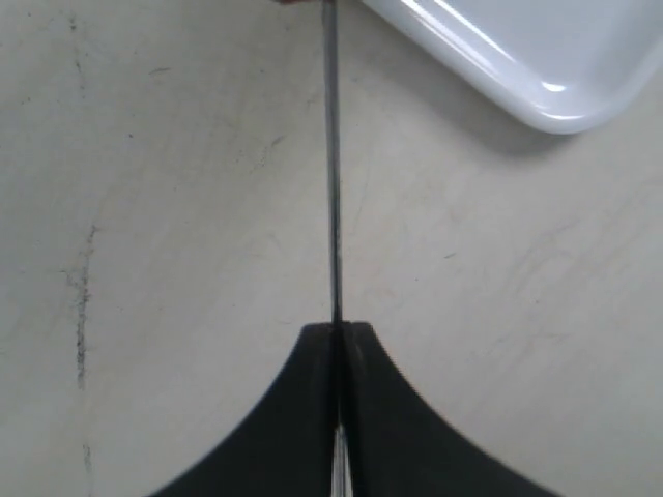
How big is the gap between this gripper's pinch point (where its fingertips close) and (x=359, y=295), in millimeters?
88

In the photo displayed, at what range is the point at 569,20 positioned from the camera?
0.620ft

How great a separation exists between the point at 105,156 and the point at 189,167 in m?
0.029

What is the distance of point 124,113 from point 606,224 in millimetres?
192

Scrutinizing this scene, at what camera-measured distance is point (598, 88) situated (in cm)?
19.2

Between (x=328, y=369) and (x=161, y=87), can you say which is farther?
(x=161, y=87)

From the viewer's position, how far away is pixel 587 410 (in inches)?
9.20

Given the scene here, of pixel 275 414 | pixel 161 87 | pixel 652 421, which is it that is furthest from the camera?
pixel 652 421

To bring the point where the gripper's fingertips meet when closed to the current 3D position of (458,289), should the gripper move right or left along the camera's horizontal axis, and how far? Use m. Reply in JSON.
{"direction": "right", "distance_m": 0.052}

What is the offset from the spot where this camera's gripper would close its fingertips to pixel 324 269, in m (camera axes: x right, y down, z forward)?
(-0.004, -0.014, 0.082)

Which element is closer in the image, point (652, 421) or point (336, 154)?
point (336, 154)

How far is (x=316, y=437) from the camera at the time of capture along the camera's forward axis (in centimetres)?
7.2

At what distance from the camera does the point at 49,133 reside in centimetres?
17.8

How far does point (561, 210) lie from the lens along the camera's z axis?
0.208 m

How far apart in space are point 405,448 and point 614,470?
233 millimetres

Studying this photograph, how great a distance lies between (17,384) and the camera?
0.651 feet

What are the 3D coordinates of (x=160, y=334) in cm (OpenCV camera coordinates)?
(-6.6, 4.3, 20.0)

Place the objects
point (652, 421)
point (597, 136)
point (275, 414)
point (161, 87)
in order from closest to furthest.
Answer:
point (275, 414), point (161, 87), point (597, 136), point (652, 421)

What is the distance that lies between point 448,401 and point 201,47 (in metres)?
0.175

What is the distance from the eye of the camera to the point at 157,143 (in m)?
0.182

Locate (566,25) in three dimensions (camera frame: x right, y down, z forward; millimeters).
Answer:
(87, -73, 189)

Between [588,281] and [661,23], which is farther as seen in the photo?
[588,281]

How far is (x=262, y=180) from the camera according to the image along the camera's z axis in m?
0.190

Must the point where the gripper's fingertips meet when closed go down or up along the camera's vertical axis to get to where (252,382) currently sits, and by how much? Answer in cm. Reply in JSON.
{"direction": "down", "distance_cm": 3.3}

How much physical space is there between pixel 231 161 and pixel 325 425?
0.128m

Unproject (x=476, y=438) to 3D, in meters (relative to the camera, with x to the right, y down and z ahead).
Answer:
(0.066, 0.096, 0.230)

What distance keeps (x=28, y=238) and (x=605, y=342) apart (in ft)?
0.779
